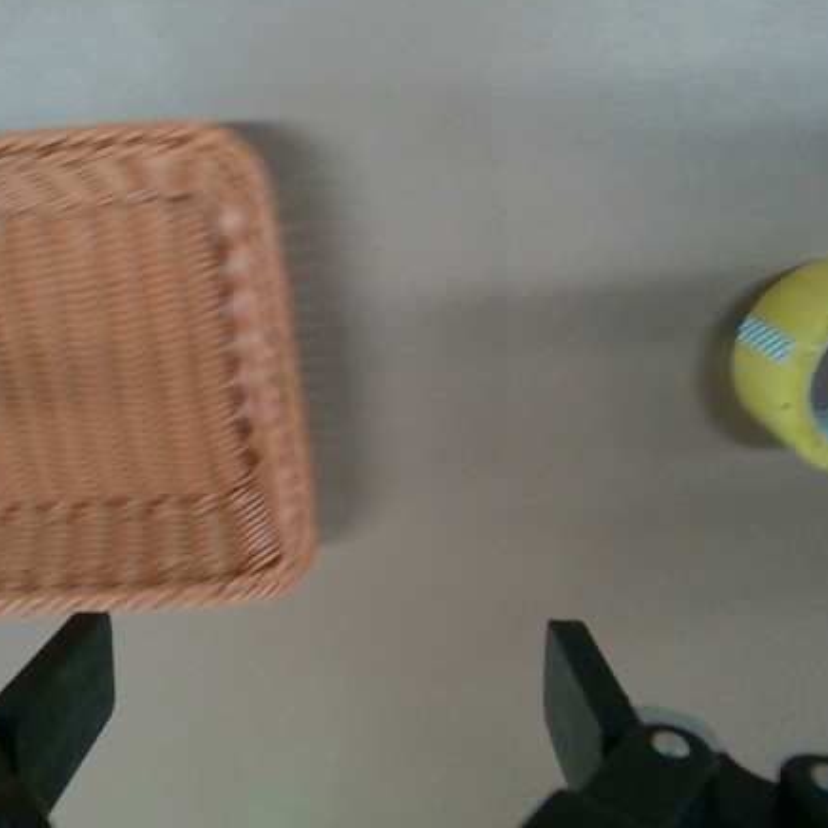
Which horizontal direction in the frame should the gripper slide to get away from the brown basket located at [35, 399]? right
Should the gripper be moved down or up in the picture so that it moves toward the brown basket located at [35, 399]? up
